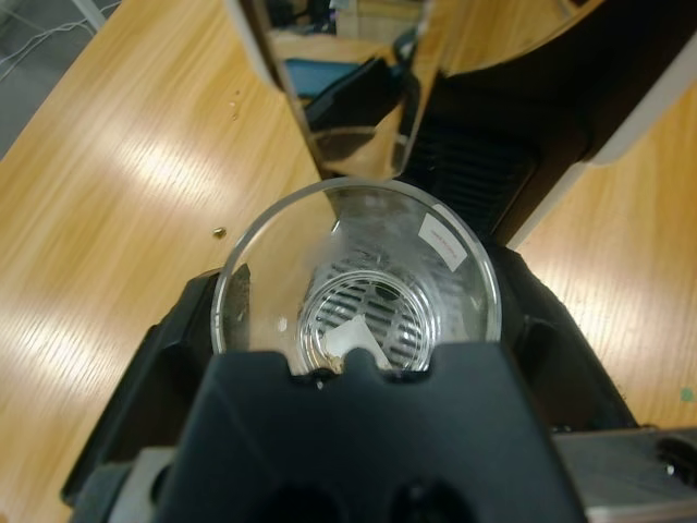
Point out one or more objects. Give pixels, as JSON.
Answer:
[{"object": "glass cup", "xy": [359, 278]}]

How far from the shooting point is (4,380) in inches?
8.28

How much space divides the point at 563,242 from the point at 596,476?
0.175 meters

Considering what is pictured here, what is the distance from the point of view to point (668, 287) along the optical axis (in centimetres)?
17.2

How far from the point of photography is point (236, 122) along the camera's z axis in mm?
246

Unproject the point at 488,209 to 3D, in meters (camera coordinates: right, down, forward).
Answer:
(0.047, -0.026, 0.115)

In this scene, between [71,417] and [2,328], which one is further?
[2,328]

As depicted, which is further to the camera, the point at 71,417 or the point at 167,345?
the point at 71,417

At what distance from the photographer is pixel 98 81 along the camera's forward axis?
0.928 ft

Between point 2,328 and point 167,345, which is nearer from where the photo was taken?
point 167,345

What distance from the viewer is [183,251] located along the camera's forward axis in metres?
0.220

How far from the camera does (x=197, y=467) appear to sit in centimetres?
4.3

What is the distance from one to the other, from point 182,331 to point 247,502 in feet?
0.170

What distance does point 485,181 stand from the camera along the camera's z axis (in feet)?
0.333

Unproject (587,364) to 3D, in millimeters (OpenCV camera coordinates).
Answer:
(49, 17, 68)

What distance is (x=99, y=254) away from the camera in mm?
229

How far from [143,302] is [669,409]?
0.305 m

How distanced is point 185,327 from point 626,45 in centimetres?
10.6
